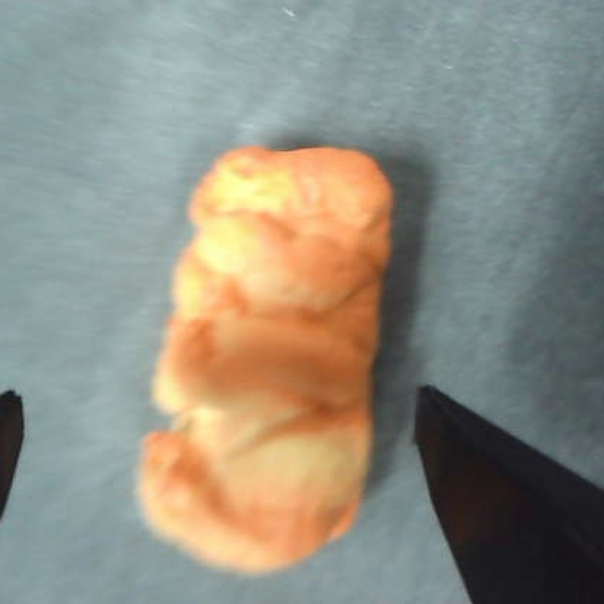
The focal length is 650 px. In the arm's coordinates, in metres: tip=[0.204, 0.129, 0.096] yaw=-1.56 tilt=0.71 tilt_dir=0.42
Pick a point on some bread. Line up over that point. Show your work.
Bread: at (271, 350)
Going straight down, the gripper lands at: (273, 416)
Error right in the image ~ -0.001 m
Error up in the image ~ 0.016 m
Image right, in the arm's axes = (cos(yaw), sin(yaw)) = (cos(-1.56), sin(-1.56)) = (0.011, -1.000)
Image up, in the arm's axes = (-sin(yaw), cos(yaw)) = (1.000, 0.011)
Move = error right * image right + error up * image up = -0.001 * (0.011, -1.000) + 0.016 * (1.000, 0.011) = (0.016, 0.001) m
Target = tip + move = (0.204, 0.129) + (0.016, 0.001) = (0.220, 0.130) m
Distance to move = sqrt(0.016**2 + 0.001**2) = 0.016 m
Lined up before the move (within 0.02 m)? 0.016 < 0.02, so yes
